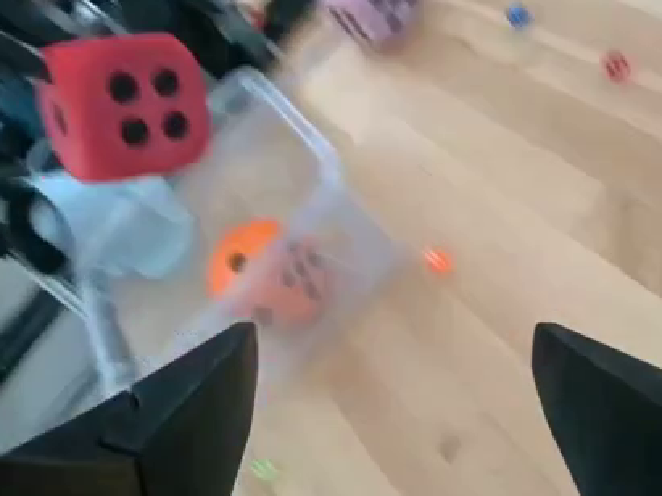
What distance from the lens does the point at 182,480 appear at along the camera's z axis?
2.79 inches

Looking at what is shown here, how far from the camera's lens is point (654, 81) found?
0.398 m

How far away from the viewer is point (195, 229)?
670 millimetres

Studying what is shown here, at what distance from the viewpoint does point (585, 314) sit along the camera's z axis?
364 millimetres

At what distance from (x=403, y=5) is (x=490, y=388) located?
0.407 m

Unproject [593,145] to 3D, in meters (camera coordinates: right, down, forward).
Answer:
(0.208, -0.081, 0.407)

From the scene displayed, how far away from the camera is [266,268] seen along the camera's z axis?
0.363m

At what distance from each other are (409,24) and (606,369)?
56.7 cm

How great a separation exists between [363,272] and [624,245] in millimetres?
203

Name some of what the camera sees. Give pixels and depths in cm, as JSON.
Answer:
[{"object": "red die", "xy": [123, 107], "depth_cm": 30.8}]

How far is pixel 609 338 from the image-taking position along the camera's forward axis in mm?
350

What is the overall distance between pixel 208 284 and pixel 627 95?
46.2 cm

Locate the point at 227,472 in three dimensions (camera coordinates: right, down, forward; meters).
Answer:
(-0.018, 0.038, 0.090)

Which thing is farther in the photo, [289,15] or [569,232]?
[289,15]

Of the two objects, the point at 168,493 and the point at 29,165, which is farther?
the point at 29,165

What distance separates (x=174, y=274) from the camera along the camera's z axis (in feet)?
2.169

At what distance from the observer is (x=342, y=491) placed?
42.1cm

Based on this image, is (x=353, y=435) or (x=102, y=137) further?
(x=353, y=435)
